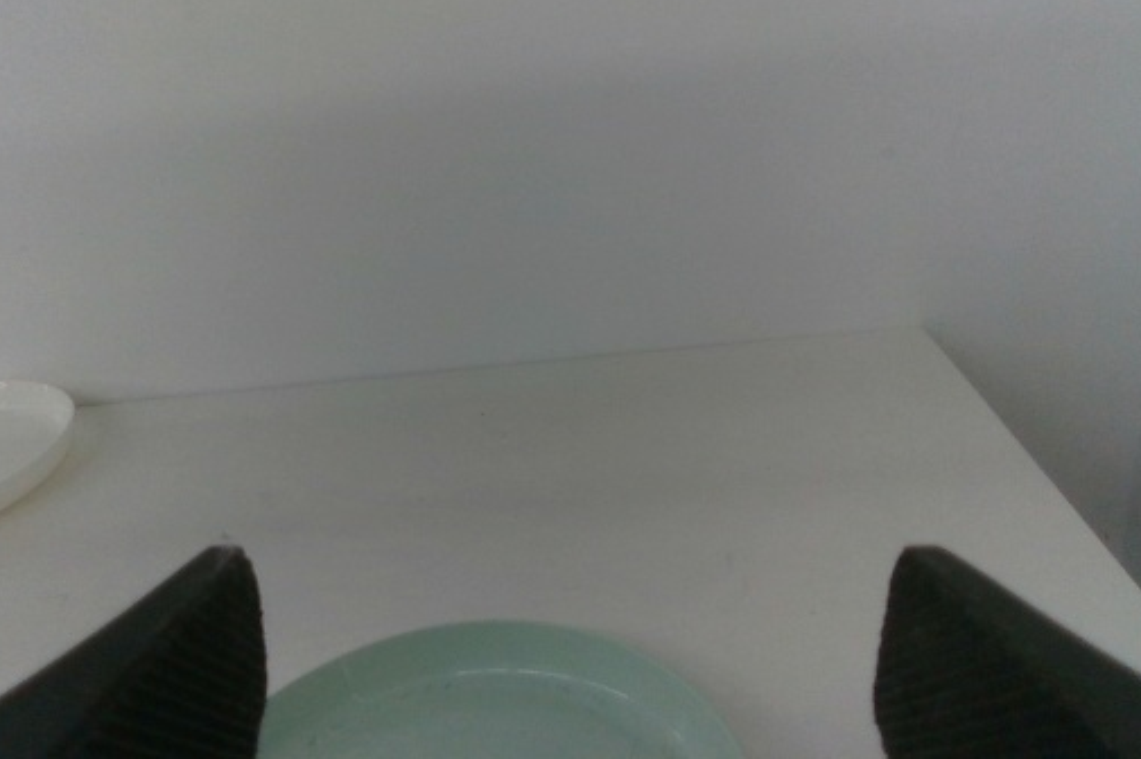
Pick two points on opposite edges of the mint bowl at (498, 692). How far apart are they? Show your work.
Actual size ≈ 15.0 cm
Edges: (283, 690), (697, 690)
Size in pixels = 697 − 283 = 414 px
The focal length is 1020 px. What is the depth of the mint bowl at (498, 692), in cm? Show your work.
Depth = focal length × actual size / size in pixels = 1020 × 15.0 / 414 = 37.0 cm
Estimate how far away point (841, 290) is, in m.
0.640
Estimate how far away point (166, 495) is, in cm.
56.0
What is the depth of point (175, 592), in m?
0.102
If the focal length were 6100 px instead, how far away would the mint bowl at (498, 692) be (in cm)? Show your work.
Depth = focal length × actual size / size in pixels = 6100 × 15.0 / 414 = 221.0 cm
